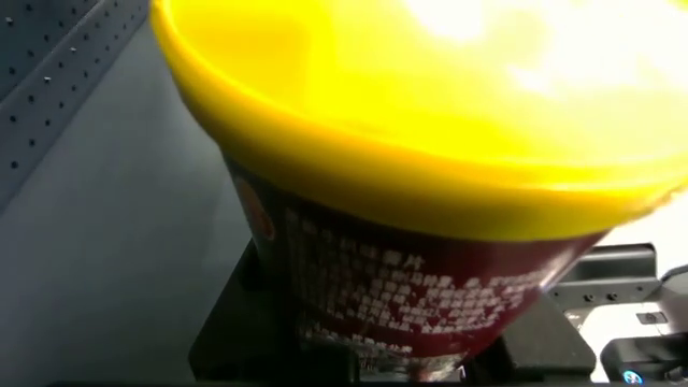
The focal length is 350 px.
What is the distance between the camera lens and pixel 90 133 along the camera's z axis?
13.16 inches

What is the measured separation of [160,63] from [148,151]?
15.6 centimetres

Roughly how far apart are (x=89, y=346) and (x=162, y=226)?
89 millimetres

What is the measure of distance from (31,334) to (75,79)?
0.258 metres

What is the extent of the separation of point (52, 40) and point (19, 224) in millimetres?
177

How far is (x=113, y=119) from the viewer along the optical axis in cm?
34.8

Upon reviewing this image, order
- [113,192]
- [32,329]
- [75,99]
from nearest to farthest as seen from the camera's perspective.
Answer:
[32,329]
[113,192]
[75,99]

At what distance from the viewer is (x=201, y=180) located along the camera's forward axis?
298 mm

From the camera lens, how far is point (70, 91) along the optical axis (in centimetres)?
34.4

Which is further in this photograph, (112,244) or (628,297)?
(628,297)

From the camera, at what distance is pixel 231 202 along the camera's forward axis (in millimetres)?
283

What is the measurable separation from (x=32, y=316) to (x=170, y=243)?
0.087m

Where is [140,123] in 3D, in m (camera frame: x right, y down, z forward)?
(-0.199, -0.077, 0.346)

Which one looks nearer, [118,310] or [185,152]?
[118,310]

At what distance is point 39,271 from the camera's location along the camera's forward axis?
23.9 cm

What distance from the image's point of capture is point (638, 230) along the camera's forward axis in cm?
41.3

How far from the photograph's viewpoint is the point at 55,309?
222 millimetres

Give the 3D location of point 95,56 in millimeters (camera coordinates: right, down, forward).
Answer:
(-270, -157, 382)

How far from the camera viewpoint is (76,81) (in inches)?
13.88

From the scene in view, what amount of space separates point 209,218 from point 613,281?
43.4 cm

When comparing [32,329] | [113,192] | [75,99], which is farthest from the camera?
[75,99]

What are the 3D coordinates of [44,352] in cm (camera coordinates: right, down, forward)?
(-17.4, 8.8, 20.7)

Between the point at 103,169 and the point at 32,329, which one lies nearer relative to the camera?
the point at 32,329
